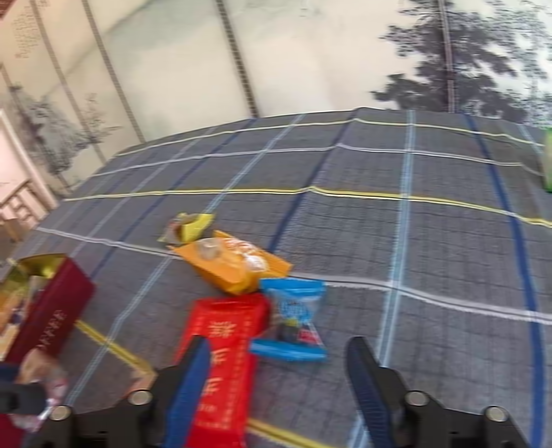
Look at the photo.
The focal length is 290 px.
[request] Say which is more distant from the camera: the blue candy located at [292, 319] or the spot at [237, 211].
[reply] The spot at [237, 211].
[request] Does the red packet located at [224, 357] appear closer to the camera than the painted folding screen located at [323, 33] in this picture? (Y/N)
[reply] Y.
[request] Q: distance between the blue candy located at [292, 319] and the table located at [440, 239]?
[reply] 13.5 centimetres.
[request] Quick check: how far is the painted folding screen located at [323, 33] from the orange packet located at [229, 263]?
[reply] 58.9 centimetres.
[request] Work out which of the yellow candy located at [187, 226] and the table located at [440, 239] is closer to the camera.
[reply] The table.
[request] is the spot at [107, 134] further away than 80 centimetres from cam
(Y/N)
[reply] Y.
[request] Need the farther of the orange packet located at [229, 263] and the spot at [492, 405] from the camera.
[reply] The orange packet located at [229, 263].
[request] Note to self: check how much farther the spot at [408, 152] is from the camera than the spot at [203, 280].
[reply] 9.1 centimetres.
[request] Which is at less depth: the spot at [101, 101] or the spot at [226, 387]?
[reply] The spot at [226, 387].
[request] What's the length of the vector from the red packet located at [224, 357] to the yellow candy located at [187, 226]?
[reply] 14.2 centimetres.
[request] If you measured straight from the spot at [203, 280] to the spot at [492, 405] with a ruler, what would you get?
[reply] 22.4 centimetres.
